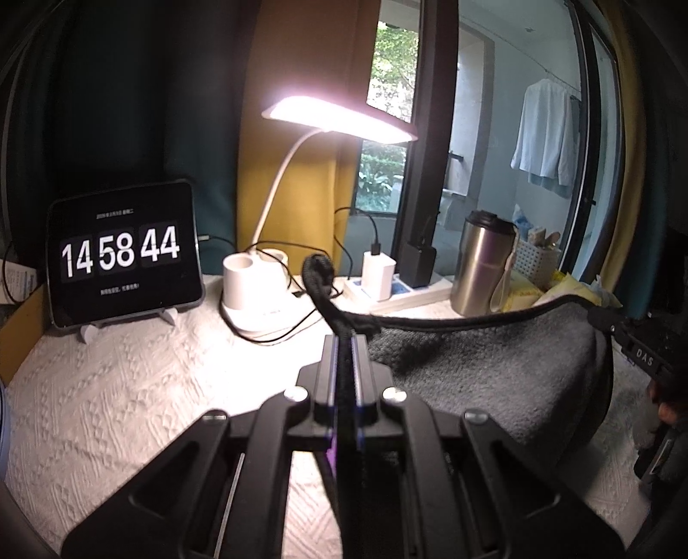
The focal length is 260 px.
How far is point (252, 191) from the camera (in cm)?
33.5
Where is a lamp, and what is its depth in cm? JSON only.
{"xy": [259, 303], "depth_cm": 33.6}
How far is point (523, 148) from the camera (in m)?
1.400
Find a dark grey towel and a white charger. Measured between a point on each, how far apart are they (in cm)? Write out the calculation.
Dark grey towel: at (541, 373), depth ~ 11.2 cm
White charger: at (378, 266), depth ~ 35.4 cm
Difference in the image plane ~ 9.5 cm
Depth difference = 35.4 - 11.2 = 24.2 cm
Distance = sqrt(difference in the image plane**2 + depth difference**2) = sqrt(9.5**2 + 24.2**2) = 26.0 cm
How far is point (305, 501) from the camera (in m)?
0.140
